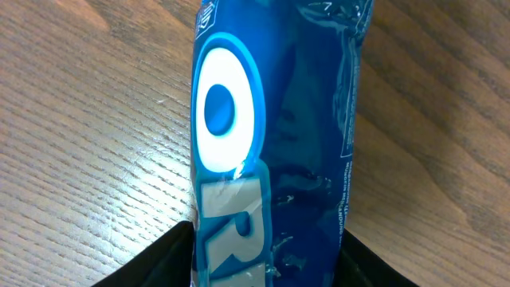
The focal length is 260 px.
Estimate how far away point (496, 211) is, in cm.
10.9
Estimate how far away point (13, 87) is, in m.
0.094
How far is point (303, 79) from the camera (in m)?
0.059
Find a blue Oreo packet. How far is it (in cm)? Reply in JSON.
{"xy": [279, 46], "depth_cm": 5.6}
